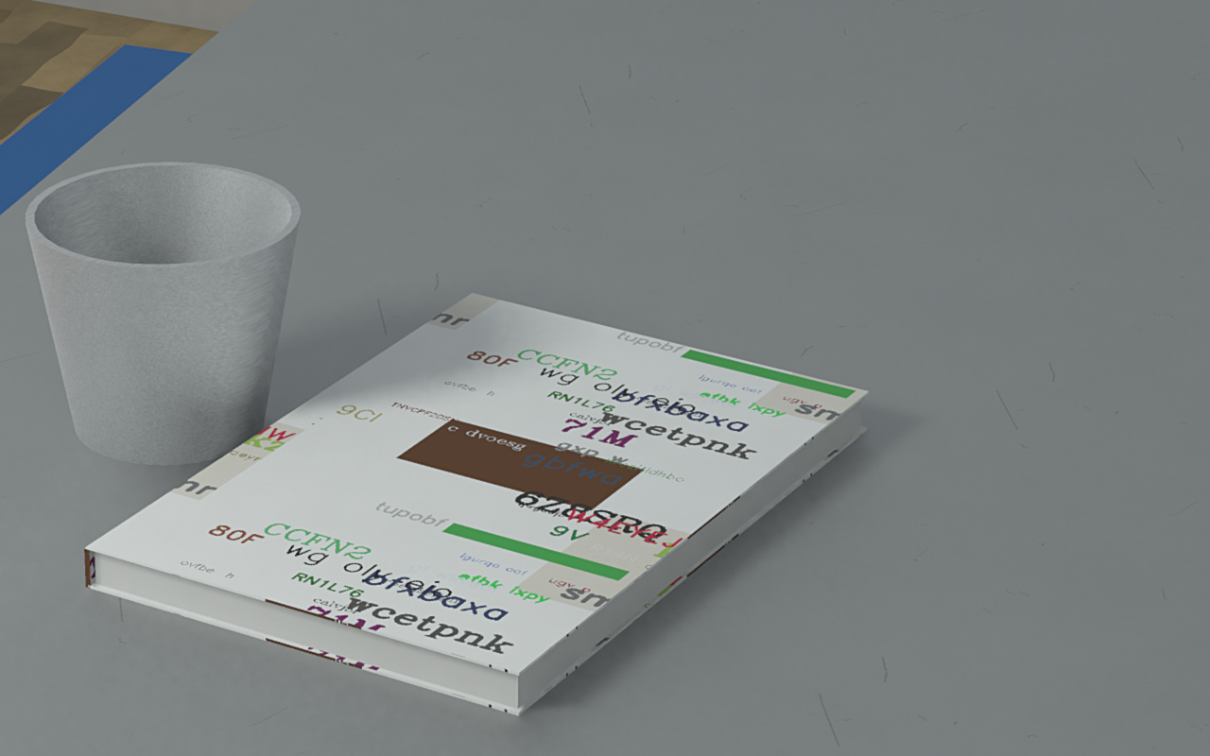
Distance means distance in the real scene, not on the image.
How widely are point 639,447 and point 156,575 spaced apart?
0.176 metres

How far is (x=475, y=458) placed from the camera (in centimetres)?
142.1

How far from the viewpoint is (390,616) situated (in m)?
1.320

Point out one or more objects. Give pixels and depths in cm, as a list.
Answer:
- cup (164, 324): 141.4 cm

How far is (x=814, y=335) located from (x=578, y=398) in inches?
4.84

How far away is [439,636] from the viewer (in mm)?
1309

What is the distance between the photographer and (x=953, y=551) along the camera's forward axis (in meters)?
1.398

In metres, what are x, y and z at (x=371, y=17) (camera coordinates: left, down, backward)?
(0.100, -0.154, -1.844)

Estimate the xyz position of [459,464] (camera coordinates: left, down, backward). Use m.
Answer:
(0.048, 0.028, -1.417)

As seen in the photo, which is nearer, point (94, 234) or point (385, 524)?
point (385, 524)

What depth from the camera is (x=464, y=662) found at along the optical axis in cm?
130.1

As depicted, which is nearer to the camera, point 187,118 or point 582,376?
point 582,376

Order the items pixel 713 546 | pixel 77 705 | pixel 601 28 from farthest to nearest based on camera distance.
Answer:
1. pixel 601 28
2. pixel 713 546
3. pixel 77 705

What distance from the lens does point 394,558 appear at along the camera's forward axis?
135.5 centimetres

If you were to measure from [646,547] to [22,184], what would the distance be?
1425 millimetres

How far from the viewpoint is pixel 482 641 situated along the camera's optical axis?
130.6 centimetres

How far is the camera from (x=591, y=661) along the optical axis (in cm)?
132.6

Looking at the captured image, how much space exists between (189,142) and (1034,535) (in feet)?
1.488
